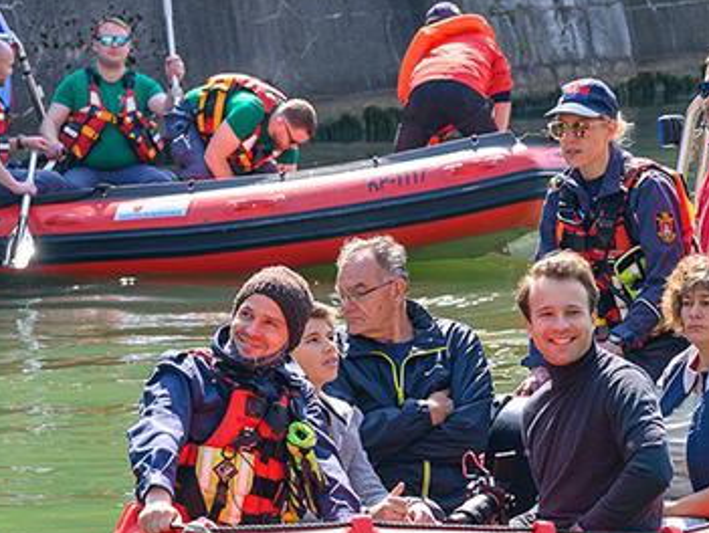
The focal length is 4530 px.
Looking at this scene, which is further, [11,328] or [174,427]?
[11,328]

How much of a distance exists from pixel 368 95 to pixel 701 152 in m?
16.6

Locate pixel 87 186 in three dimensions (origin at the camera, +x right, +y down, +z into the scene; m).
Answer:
(-1.43, -0.43, 24.30)

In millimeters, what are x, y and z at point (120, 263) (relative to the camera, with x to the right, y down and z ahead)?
(-1238, -16, 23973)

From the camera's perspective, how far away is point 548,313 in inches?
435

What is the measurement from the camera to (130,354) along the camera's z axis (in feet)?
65.9

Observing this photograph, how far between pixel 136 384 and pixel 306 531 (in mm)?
7775

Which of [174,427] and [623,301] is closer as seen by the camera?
[174,427]

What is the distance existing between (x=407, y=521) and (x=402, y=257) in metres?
1.00

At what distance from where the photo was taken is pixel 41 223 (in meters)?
23.9

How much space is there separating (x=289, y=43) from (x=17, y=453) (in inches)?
603

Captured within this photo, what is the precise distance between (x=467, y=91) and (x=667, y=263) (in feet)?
35.5

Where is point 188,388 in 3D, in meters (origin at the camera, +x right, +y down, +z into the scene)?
(-0.41, 0.30, 11.22)

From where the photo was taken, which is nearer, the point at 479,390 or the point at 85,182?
the point at 479,390

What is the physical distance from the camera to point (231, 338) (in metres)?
11.3

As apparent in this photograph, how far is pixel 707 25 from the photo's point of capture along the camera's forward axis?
37.5m

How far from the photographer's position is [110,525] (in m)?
14.5

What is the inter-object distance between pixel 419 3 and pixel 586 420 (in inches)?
877

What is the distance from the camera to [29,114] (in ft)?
94.9

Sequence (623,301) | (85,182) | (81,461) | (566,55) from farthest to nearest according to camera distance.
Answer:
1. (566,55)
2. (85,182)
3. (81,461)
4. (623,301)

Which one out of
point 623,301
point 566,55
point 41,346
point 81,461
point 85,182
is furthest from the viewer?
point 566,55

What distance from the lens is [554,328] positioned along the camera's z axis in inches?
435

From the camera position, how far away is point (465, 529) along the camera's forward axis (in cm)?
1119
